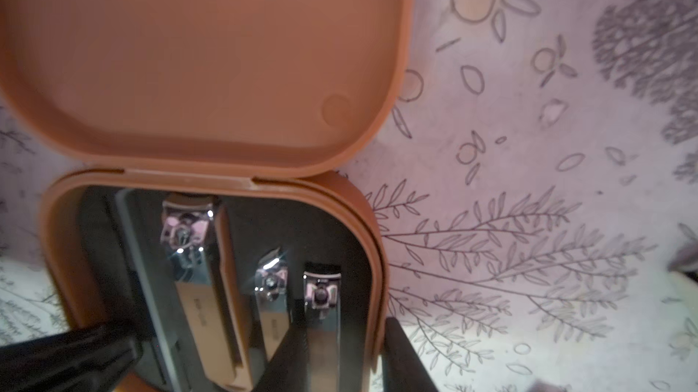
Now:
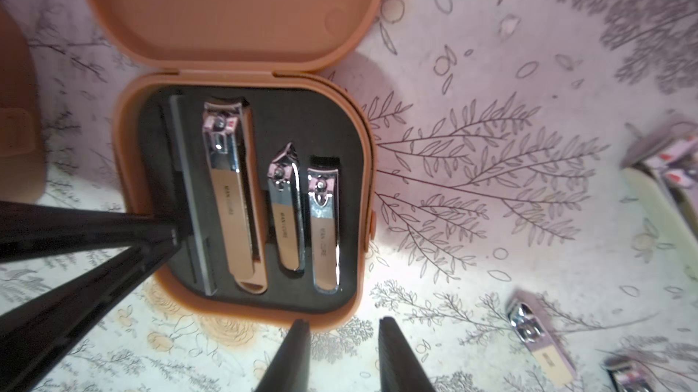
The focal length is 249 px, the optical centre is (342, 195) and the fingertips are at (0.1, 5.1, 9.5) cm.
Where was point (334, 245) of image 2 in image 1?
[335, 355]
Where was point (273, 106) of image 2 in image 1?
[254, 208]
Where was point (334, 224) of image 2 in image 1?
[335, 334]
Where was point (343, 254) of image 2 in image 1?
[344, 361]
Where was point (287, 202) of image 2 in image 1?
[278, 308]
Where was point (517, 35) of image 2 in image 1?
[562, 122]
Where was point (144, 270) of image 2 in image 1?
out of view
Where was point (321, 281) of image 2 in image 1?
[319, 391]
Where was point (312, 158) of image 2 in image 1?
[307, 264]
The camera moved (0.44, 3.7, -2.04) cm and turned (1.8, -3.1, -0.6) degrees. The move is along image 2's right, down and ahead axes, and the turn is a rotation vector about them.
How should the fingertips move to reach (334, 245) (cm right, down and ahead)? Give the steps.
Same point in image 1: (335, 355)
Lens distortion: small
With the camera's turn undone = (335, 355) rotated by (-1.8, 3.1, 0.6) degrees = (347, 366)
Disparity in y = 366 - 245 = 121 px
Pixels from centre = 366 - 195 = 171 px
Depth = (focal length × move down - pixels from centre × move ahead) / disparity = (249 × 3.7 - 171 × (-2.04)) / 121 = (921.3 - (-348.84)) / 121 = 1270.14 / 121 = 10.5 cm
Right of the camera = (x - centre x) × depth / focal length = (334 - 342) × 10.5 / 249 = -0.3 cm
Down from the camera = (y - centre y) × depth / focal length = (245 - 195) × 10.5 / 249 = 2.1 cm
Offset = (right, down, depth) - fingertips = (-0.3, 2.1, 10.5) - (0.1, 5.1, 9.5) = (-0.4, -3.0, 1.0) cm
Between the fingers? no
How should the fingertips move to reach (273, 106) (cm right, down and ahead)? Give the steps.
Same point in image 1: (254, 208)
Lens distortion: small
With the camera's turn undone = (254, 208) rotated by (-1.8, 3.1, 0.6) degrees = (269, 215)
Disparity in y = 215 - 106 = 109 px
Pixels from centre = 215 - 195 = 20 px
Depth = (focal length × move down - pixels from centre × move ahead) / disparity = (249 × 3.7 - 20 × (-2.04)) / 109 = (921.3 - (-40.8)) / 109 = 962.1 / 109 = 8.8 cm
Right of the camera ≈ -2.5 cm
Down from the camera ≈ -3.0 cm
Offset = (right, down, depth) - fingertips = (-2.5, -3.0, 8.8) - (0.1, 5.1, 9.5) = (-2.6, -8.1, -0.7) cm
Between the fingers? no
